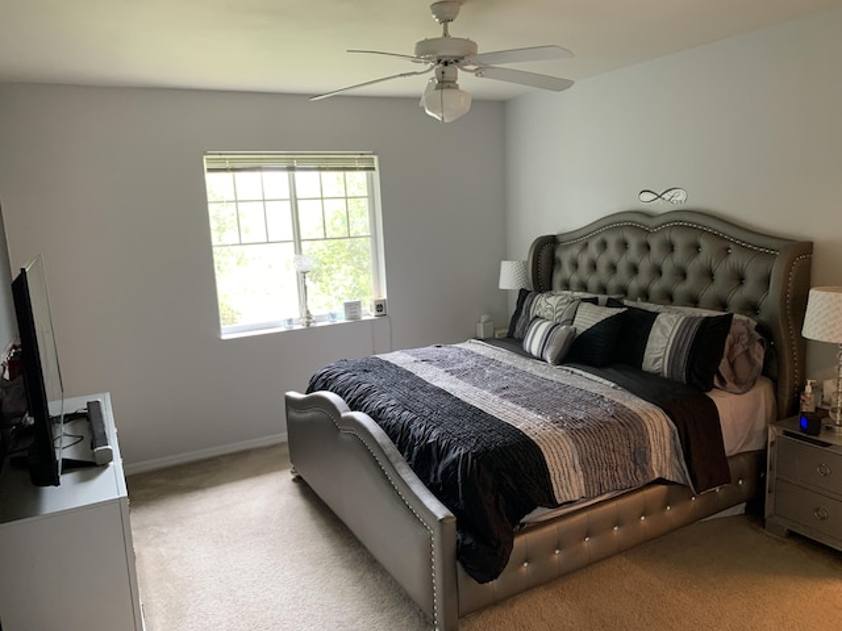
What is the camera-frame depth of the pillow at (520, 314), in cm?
405.5
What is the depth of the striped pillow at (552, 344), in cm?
347.5
